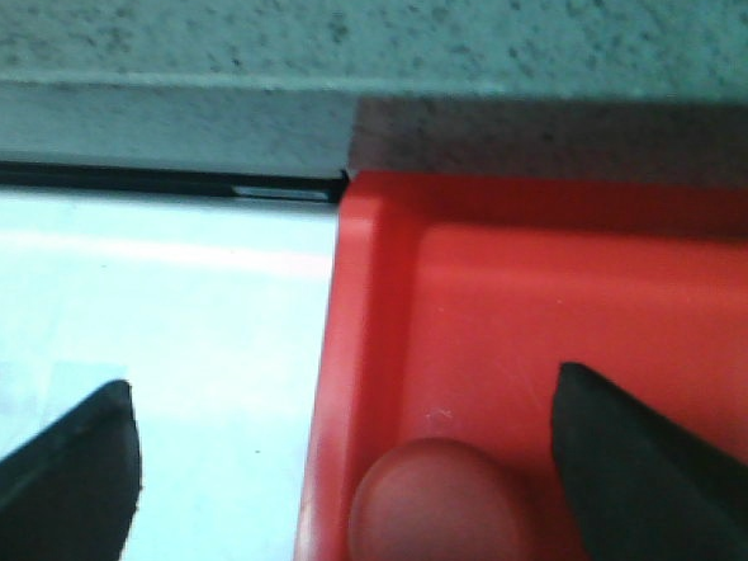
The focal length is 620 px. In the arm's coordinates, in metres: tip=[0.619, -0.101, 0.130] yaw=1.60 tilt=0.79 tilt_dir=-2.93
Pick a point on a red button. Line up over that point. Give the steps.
Red button: pixel (444, 508)
Going straight down, the gripper lands at: (375, 438)
Offset right in the image ≈ 0.015 m
Offset up in the image ≈ -0.014 m
Image right, in the arm's axes = (cos(yaw), sin(yaw)) = (cos(1.60), sin(1.60)) = (-0.029, 1.000)
Image up, in the arm's axes = (-sin(yaw), cos(yaw)) = (-1.000, -0.029)
Move = offset right × image right + offset up × image up = 0.015 × (-0.029, 1.000) + (-0.014) × (-1.000, -0.029) = (0.014, 0.015) m
Target = tip + move = (0.619, -0.101) + (0.014, 0.015) = (0.633, -0.086) m
Distance to move = √(0.014² + 0.015²) = 0.021 m
Lined up before moving (within 0.02 m)? 0.021 ≥ 0.02, so no
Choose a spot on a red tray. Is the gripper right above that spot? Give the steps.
Red tray: pixel (533, 277)
Going straight down, the gripper lands at: (375, 438)
Offset right in the image ≈ 0.048 m
Offset up in the image ≈ 0.062 m
Image right, in the arm's axes = (cos(yaw), sin(yaw)) = (cos(1.60), sin(1.60)) = (-0.029, 1.000)
Image up, in the arm's axes = (-sin(yaw), cos(yaw)) = (-1.000, -0.029)
Move = offset right × image right + offset up × image up = 0.048 × (-0.029, 1.000) + 0.062 × (-1.000, -0.029) = (-0.063, 0.046) m
Target = tip + move = (0.619, -0.101) + (-0.063, 0.046) = (0.556, -0.055) m
Distance to move = √((-0.063)² + 0.046²) = 0.078 m
Lined up (within 0.02 m)? 0.078 ≥ 0.02, so no
